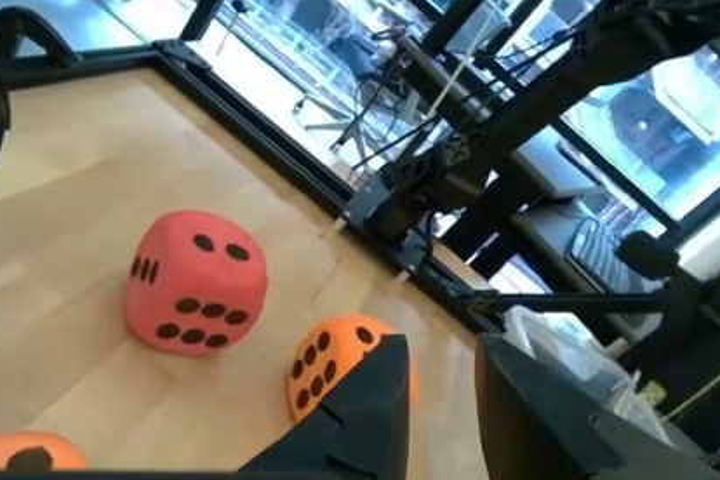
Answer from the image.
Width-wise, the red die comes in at 4 inches.
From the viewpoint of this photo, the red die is 16 inches away.
